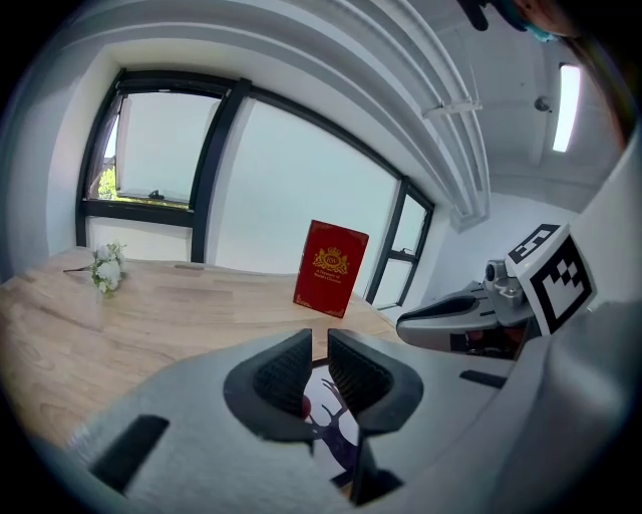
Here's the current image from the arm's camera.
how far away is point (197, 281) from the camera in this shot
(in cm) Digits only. 41.2
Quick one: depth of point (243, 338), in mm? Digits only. 275
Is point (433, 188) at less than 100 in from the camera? Yep
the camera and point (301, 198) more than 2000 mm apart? Nope
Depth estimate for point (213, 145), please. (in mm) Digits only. 598
